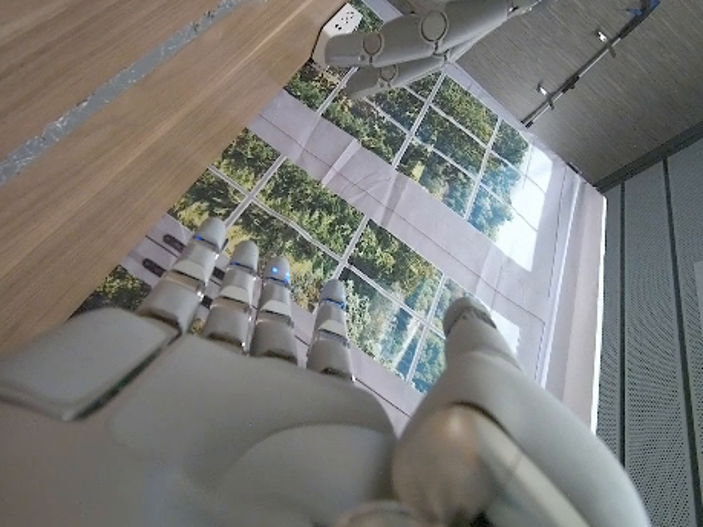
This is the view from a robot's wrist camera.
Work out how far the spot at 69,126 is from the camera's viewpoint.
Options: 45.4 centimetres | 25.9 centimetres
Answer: 25.9 centimetres
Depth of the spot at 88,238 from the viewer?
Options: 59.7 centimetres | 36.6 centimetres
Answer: 36.6 centimetres
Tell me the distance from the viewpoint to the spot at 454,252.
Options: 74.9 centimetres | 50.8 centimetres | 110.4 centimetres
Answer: 74.9 centimetres
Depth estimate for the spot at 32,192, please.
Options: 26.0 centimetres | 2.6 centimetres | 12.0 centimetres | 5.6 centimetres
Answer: 26.0 centimetres
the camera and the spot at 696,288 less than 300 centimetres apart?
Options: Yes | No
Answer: Yes
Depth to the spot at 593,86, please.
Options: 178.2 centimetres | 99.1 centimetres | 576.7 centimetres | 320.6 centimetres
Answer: 178.2 centimetres
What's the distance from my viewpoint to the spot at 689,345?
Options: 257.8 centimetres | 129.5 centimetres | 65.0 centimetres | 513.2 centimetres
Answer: 129.5 centimetres
